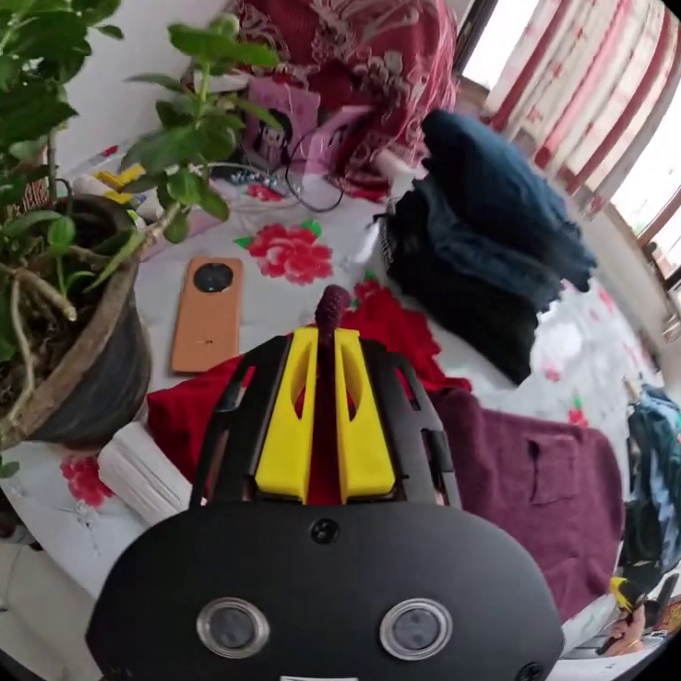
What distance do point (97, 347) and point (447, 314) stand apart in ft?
1.76

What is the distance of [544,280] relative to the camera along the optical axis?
1.501 ft

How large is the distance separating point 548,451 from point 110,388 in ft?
2.44

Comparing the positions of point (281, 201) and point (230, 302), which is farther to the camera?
point (281, 201)

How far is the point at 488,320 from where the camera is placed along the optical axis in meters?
0.49

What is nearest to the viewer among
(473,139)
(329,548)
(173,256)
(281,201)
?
(329,548)

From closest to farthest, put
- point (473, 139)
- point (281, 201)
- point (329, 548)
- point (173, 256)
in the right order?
point (329, 548)
point (473, 139)
point (173, 256)
point (281, 201)

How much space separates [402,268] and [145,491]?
0.53 m

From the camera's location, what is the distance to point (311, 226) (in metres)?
0.55

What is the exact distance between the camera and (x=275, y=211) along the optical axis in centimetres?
54.1

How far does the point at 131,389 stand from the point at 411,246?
1.583 ft

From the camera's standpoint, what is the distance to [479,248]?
430 mm

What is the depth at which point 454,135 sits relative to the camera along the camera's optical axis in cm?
34.5

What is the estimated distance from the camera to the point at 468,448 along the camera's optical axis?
370 mm

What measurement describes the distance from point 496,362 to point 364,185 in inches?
24.04

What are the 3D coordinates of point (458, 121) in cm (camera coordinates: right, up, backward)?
(22.8, 40.6, -35.2)

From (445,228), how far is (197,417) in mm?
500

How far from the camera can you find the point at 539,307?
1.652 ft

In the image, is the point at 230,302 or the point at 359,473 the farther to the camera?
the point at 230,302

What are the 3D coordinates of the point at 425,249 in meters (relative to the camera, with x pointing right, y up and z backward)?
(0.159, 0.165, -0.446)

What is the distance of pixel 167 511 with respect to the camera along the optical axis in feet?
0.71

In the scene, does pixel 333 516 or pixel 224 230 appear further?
pixel 224 230

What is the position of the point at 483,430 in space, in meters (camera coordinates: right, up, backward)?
(0.248, -0.156, -0.397)
